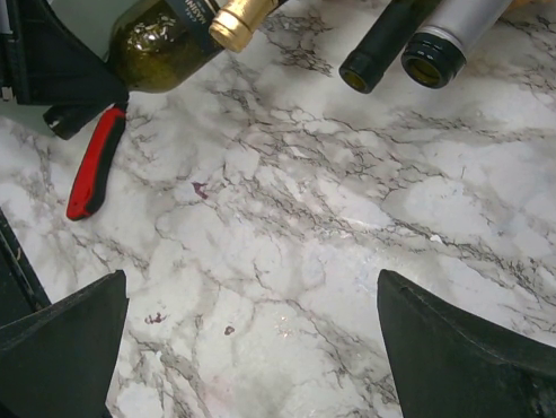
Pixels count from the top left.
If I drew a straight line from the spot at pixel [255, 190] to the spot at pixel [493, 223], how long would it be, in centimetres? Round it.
21 cm
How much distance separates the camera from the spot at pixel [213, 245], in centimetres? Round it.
42 cm
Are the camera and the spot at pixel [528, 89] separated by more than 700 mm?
Nope
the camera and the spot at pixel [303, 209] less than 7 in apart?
Nope
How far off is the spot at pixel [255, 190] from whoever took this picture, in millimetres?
422 mm
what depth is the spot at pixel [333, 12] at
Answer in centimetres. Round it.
46 cm
